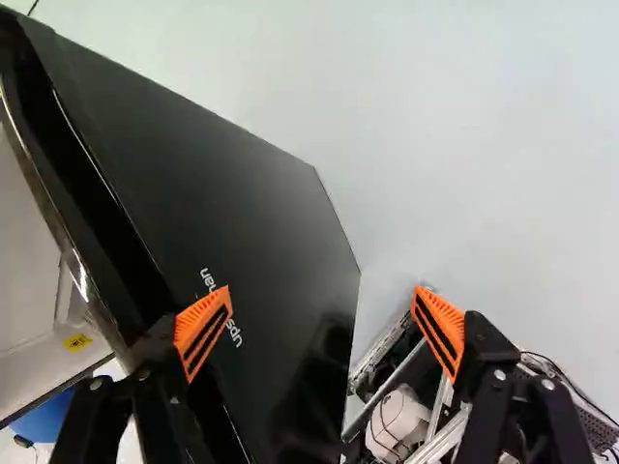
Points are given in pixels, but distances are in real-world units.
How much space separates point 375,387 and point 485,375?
34.28 inches

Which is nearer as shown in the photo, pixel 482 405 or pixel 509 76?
pixel 482 405

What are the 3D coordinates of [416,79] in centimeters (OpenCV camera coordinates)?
(31.8, -53.2, 75.0)

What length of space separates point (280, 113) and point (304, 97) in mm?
103

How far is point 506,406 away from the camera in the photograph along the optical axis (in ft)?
0.30

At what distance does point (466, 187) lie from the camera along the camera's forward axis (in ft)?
2.54

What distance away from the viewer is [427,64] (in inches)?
28.91

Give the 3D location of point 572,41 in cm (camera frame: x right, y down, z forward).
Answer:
(75.9, -60.5, 64.2)

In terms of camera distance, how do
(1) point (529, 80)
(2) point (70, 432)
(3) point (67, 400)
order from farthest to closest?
(1) point (529, 80) > (3) point (67, 400) > (2) point (70, 432)

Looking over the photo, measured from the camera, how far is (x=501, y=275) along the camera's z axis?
796 mm

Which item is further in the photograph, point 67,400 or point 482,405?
point 67,400

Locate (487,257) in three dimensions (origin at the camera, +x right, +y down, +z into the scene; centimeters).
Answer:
(58.4, 5.3, 79.7)

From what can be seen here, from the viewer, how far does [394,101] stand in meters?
0.77

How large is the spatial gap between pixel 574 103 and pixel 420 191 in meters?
0.51

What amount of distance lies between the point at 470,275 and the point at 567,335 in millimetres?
381

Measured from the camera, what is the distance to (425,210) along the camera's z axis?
2.670ft

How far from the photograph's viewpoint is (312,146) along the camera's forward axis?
860 mm

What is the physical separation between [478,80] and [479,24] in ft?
0.54

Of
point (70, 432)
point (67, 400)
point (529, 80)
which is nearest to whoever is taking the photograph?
point (70, 432)

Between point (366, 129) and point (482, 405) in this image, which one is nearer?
point (482, 405)

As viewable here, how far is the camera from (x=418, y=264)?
849 millimetres

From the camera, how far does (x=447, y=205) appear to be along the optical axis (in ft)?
2.61

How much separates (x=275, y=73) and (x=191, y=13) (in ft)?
1.42
